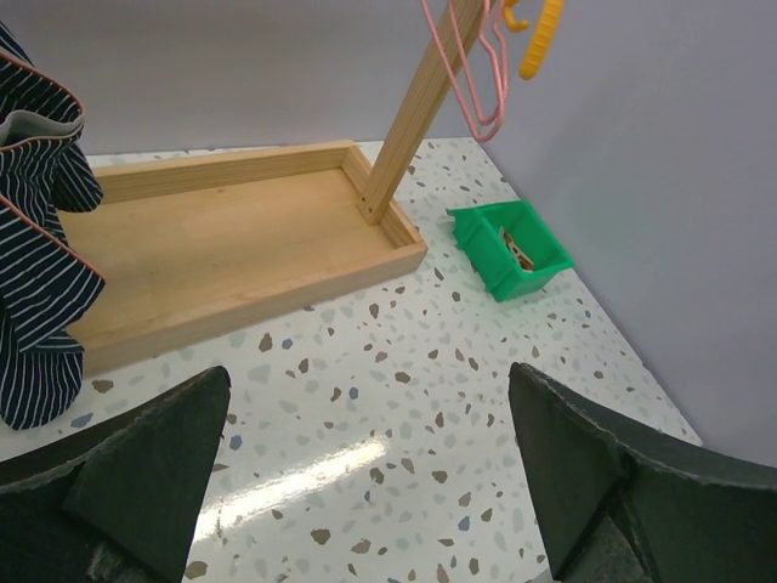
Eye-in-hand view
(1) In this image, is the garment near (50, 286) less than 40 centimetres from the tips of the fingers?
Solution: Yep.
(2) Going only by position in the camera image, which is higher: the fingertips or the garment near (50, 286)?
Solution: The garment near (50, 286).
